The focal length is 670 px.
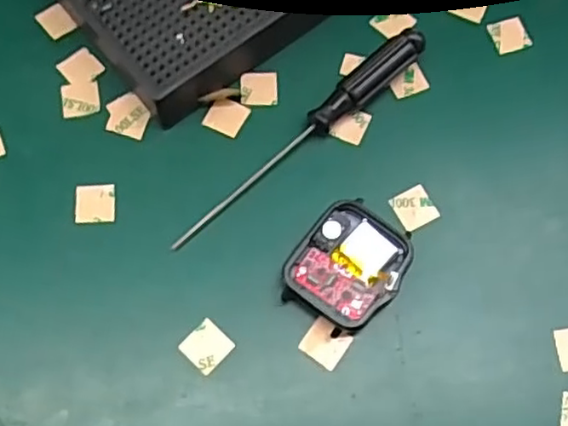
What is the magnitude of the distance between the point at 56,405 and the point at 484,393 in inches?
6.11

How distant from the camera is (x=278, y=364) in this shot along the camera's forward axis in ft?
0.807

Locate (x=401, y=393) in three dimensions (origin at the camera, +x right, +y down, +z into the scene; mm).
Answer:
(43, 66, 244)

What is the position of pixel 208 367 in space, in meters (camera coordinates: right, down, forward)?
(-0.028, 0.057, 0.246)

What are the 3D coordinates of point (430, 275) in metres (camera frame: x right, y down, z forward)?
(0.057, 0.024, 0.259)

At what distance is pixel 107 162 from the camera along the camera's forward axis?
10.76 inches

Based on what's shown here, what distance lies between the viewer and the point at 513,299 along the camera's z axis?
25.8cm

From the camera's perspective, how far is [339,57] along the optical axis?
288 mm

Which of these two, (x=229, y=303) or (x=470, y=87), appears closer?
(x=229, y=303)

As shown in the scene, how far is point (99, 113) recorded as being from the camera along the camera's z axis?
28.1cm

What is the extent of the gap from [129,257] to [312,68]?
11.0 cm

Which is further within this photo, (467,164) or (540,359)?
(467,164)

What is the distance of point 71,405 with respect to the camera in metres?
0.240

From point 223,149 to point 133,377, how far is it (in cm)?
9.6

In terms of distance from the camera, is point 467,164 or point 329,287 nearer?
point 329,287

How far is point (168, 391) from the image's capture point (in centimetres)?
24.3

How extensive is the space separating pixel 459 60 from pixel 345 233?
0.320 ft

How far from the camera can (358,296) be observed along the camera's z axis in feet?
0.813

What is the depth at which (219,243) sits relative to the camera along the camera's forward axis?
0.261 metres

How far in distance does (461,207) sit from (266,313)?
0.089 meters

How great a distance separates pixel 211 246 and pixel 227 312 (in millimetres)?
27
